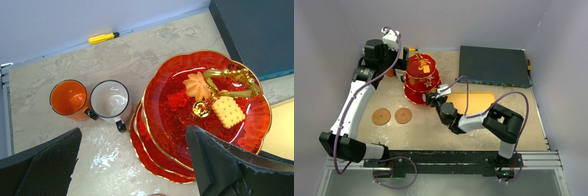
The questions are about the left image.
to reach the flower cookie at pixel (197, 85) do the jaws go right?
Yes
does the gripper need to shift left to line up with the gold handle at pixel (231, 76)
No
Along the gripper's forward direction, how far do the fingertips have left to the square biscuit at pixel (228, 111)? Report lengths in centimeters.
It's 6.1cm.
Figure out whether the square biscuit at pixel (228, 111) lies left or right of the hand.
Right for the square biscuit at pixel (228, 111).
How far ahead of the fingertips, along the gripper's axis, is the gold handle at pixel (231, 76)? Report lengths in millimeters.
Around 99mm forward.
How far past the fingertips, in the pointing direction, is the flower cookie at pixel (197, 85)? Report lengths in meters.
0.094m from the fingertips.
